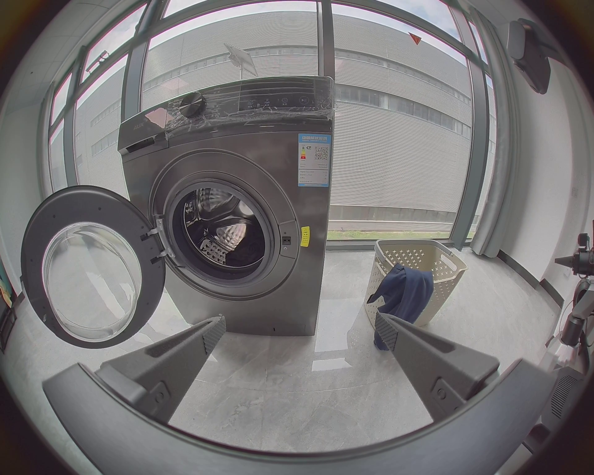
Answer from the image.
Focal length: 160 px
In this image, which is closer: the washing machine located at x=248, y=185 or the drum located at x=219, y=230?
washing machine

